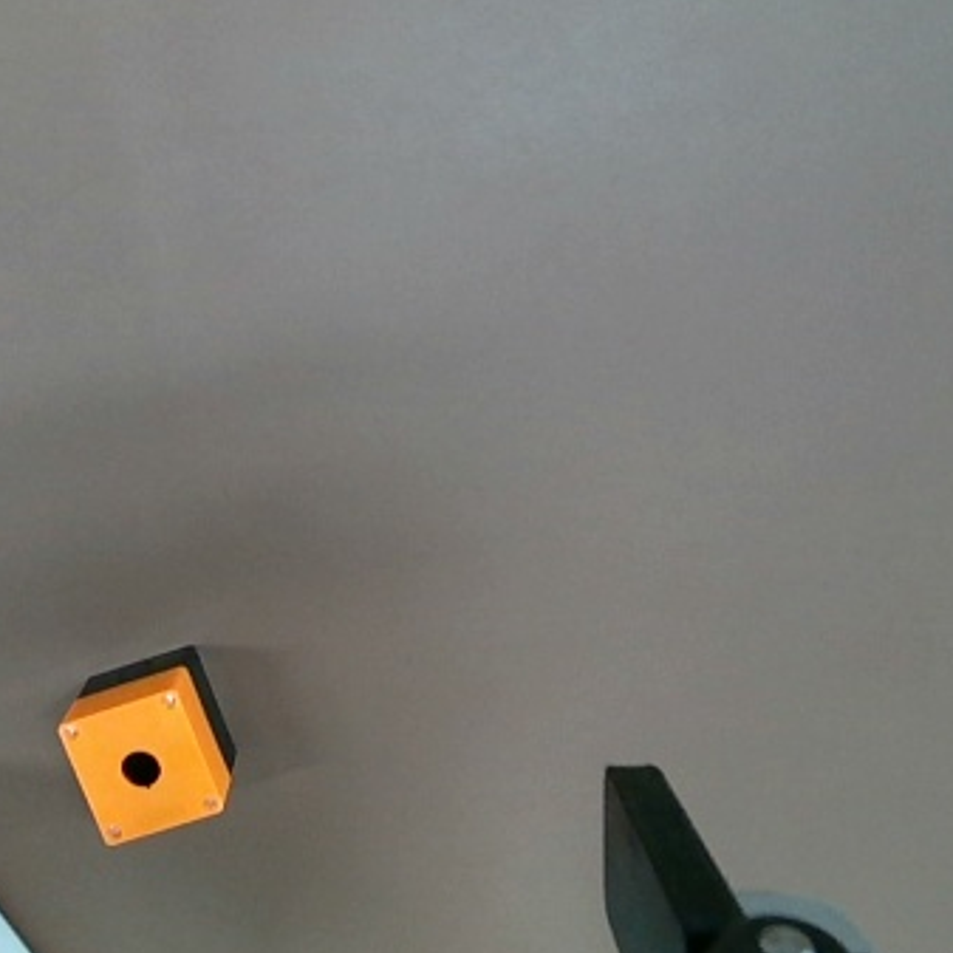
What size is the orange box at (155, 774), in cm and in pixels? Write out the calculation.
Physical size ≈ 8.9 cm
Edges: (123, 677), (174, 830)
Size in the image = √((174 - 123)² + (830 - 677)²) = 161 px
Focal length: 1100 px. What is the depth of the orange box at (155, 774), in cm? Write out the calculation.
Depth = focal length × physical size / size in the image = 1100 × 8.9 / 161 = 60.8 cm
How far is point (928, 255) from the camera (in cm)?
60.4
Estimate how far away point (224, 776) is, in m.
0.624
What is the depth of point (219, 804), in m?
0.605
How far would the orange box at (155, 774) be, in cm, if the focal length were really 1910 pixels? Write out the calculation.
Depth = focal length × physical size / size in the image = 1910 × 8.9 / 161 = 105.6 cm
